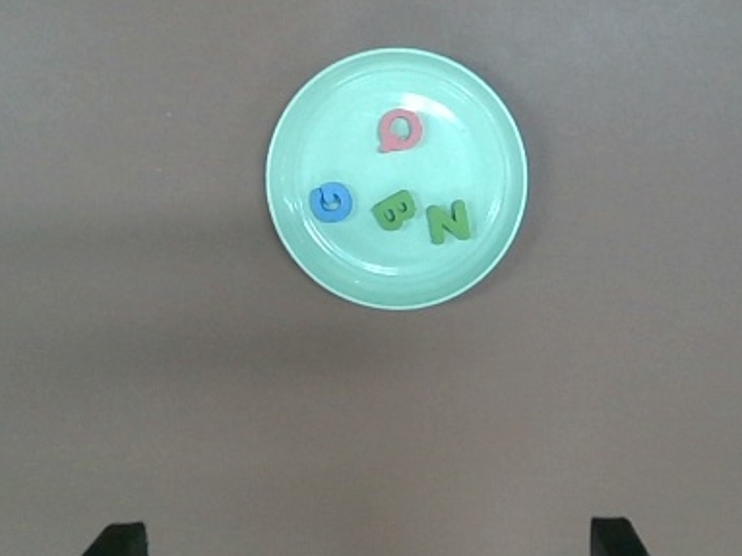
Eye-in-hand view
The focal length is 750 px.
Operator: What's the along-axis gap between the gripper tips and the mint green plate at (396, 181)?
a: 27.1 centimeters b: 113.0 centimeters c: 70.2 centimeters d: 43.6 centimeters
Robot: d
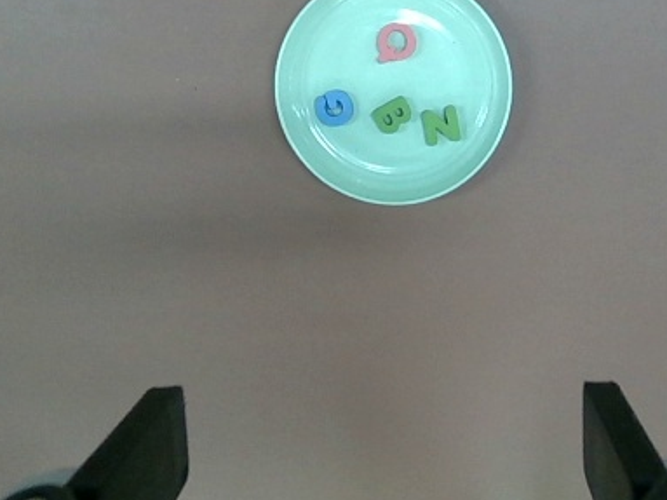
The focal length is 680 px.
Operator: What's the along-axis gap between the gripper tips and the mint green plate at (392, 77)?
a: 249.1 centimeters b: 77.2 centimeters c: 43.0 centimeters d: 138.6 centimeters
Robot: c
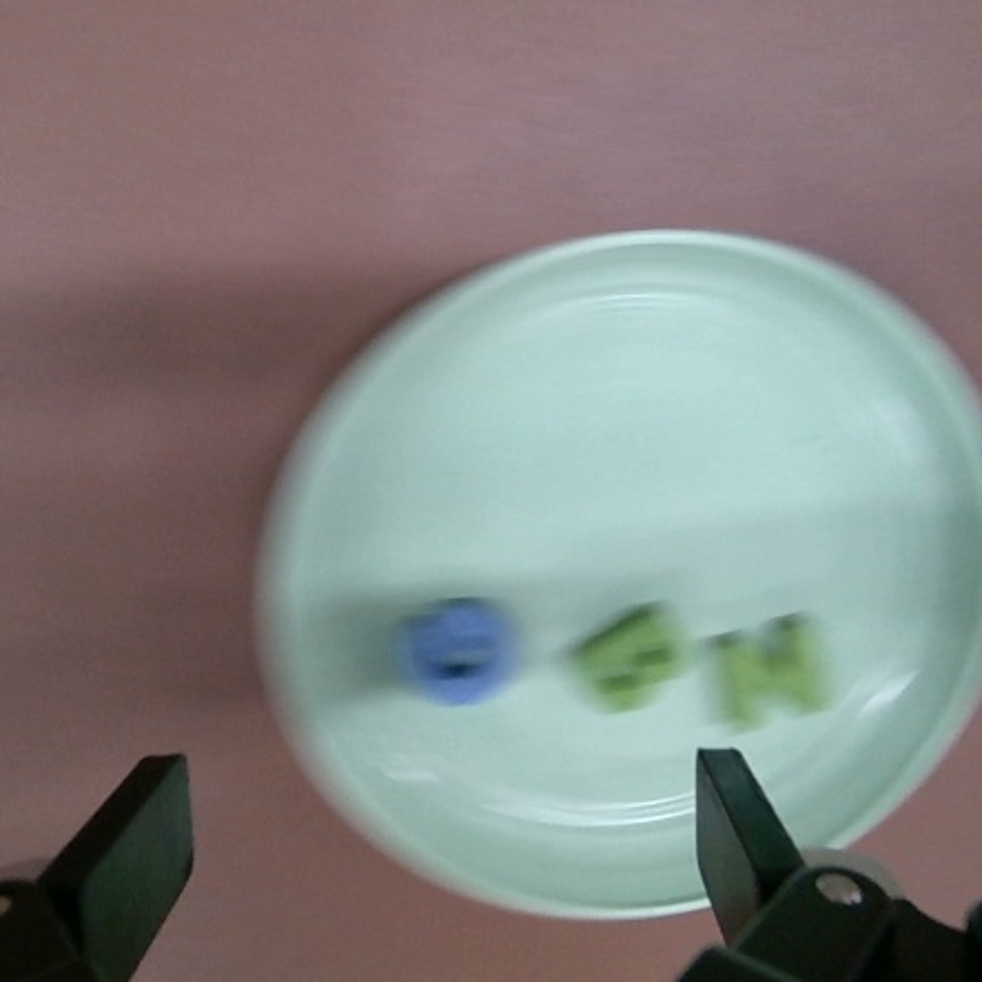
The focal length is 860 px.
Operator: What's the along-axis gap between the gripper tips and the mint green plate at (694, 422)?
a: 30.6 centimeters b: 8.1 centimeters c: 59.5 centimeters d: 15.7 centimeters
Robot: b
